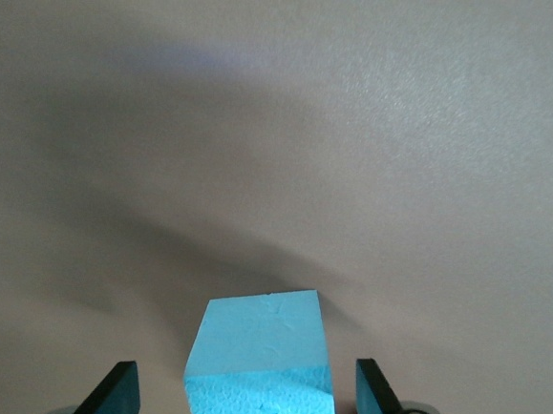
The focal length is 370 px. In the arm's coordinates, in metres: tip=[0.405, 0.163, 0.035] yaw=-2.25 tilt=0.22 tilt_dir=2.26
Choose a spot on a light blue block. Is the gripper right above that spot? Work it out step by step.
Light blue block: pixel (258, 377)
Going straight down, the gripper lands at: (248, 364)
Gap right in the picture ≈ 0.007 m
Gap up in the picture ≈ 0.013 m, after correcting for the viewing angle (in raw pixels, the point is below the landing spot)
Picture right, in the arm's axes = (cos(yaw), sin(yaw)) = (cos(-2.25), sin(-2.25)) = (-0.628, -0.778)
Picture up, in the arm's axes = (-sin(yaw), cos(yaw)) = (0.778, -0.628)
Move = gap right × picture right + gap up × picture up = 0.007 × (-0.628, -0.778) + 0.013 × (0.778, -0.628) = (0.006, -0.014) m
Target = tip + move = (0.405, 0.163) + (0.006, -0.014) = (0.411, 0.149) m
Length of the move = √(0.006² + (-0.014)²) = 0.015 m
Lined up (within 0.02 m)? 0.015 < 0.02, so yes
